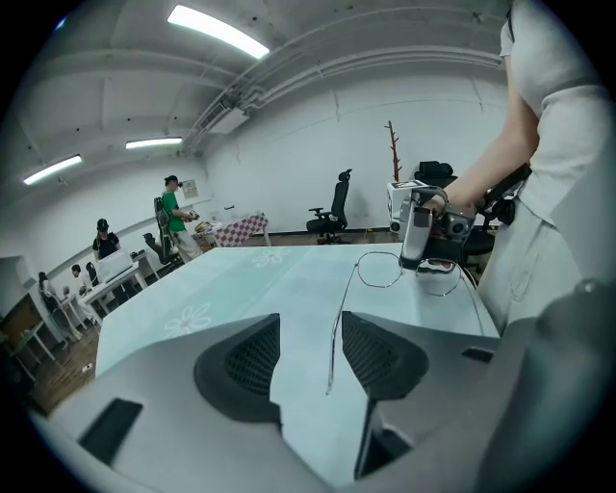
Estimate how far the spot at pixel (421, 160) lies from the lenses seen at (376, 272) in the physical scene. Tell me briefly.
roughly 256 cm
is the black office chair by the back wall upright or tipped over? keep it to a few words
upright
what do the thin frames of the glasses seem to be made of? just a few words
thin metal wire
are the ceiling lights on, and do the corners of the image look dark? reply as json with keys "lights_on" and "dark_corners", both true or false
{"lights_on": true, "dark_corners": true}
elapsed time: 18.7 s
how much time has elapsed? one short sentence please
18.7 seconds have elapsed.
